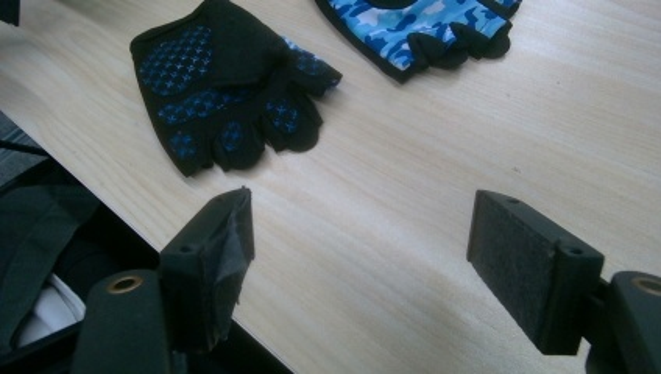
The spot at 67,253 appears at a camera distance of 24.3cm.
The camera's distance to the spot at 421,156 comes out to 15.2cm.
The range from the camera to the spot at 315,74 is 16.8cm.
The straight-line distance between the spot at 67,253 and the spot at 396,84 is 25.5cm.
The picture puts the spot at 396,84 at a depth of 17.5cm.
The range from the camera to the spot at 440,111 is 16.3cm.
